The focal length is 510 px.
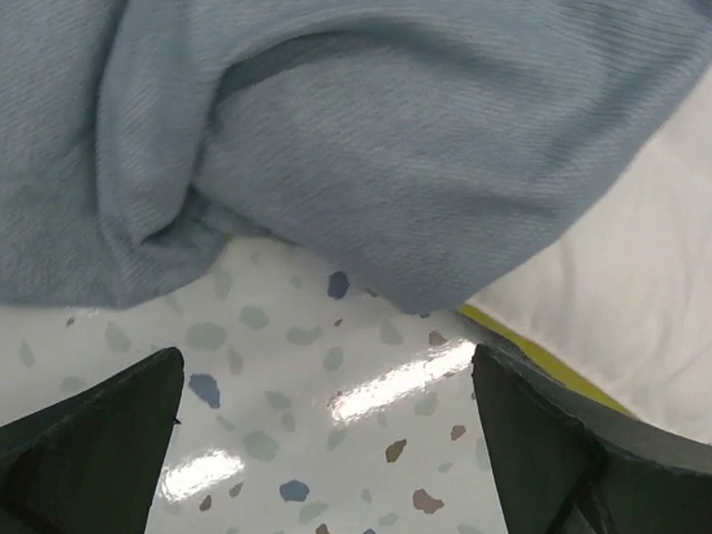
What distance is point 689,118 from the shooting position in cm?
23.9

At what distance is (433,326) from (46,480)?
8.91 inches

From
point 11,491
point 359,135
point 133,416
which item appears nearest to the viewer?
point 11,491

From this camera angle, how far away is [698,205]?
9.41 inches

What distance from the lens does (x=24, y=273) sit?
24.4cm

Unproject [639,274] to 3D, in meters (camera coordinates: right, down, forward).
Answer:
(0.131, 0.004, 0.232)

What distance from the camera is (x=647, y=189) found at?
23.5 cm

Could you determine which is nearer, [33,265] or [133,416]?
[133,416]

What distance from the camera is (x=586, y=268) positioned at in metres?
0.23

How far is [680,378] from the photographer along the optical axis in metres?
0.24

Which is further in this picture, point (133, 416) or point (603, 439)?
point (133, 416)

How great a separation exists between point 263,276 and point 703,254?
21.7cm

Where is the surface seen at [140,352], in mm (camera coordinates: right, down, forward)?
(-109, 44, 257)

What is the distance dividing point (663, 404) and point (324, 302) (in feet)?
0.57

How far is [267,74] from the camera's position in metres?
0.18

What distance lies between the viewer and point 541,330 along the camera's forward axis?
9.10 inches

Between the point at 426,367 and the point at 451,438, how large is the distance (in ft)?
0.14

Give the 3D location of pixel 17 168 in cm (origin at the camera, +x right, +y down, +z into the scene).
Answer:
(-16.4, -4.8, 24.3)

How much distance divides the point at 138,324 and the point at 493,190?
0.18m

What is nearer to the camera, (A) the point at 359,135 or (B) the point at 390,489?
(A) the point at 359,135

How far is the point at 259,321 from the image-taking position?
0.27m

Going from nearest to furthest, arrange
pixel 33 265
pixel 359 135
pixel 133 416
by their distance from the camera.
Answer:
pixel 133 416
pixel 359 135
pixel 33 265

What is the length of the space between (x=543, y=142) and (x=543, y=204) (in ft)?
0.08
